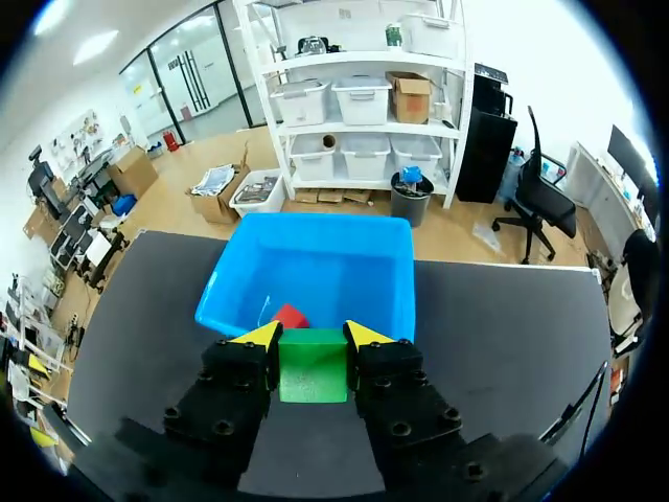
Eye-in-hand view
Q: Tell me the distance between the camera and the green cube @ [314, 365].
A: 3.6 inches
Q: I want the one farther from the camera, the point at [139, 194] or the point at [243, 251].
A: the point at [139, 194]
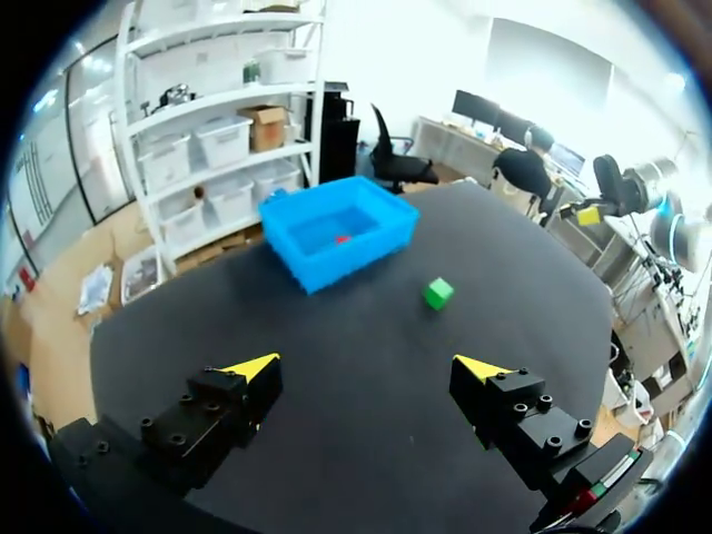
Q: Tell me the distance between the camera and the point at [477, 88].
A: 83.5 inches
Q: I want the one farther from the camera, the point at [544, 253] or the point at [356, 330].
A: the point at [544, 253]
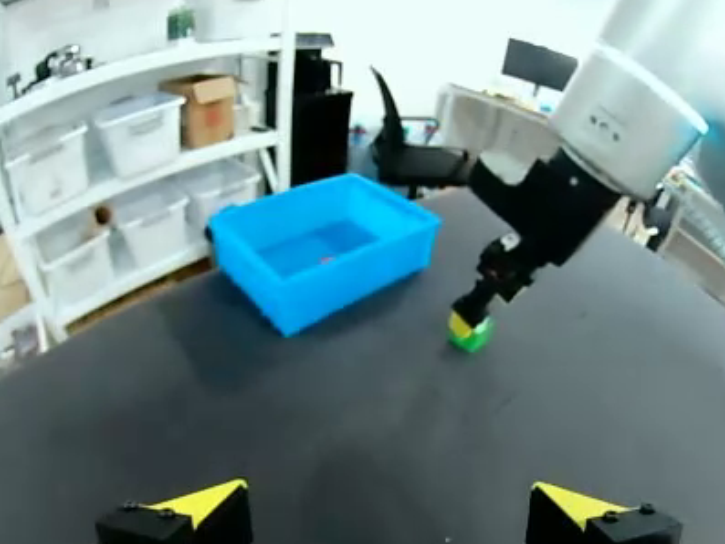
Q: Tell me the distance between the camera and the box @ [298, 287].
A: 14.0 inches
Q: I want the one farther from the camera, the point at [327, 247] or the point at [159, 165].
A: the point at [159, 165]
